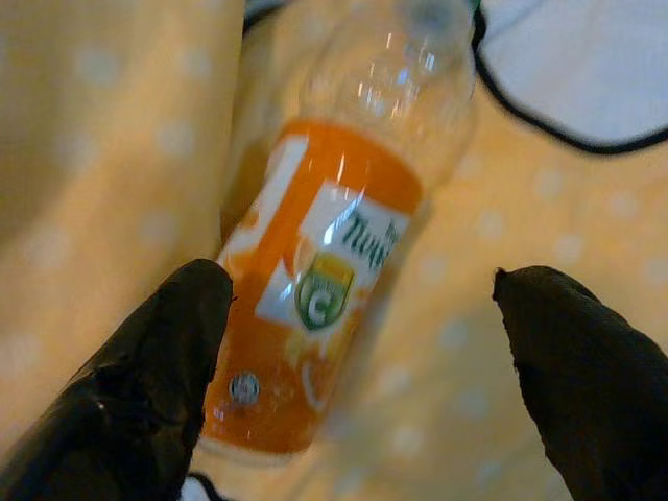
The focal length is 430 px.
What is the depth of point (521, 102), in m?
0.16
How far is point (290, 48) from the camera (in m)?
0.16
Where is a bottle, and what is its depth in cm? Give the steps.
Position in the image: (374, 140)
Edge pixels: (264, 187), (391, 250)
Apparent span = √((391 - 264)² + (250 - 187)²) = 142 px
True span ≈ 4.5 cm
Depth = focal length · true span / apparent span = 430 · 4.5 / 142 = 13.6 cm
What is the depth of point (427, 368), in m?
0.15
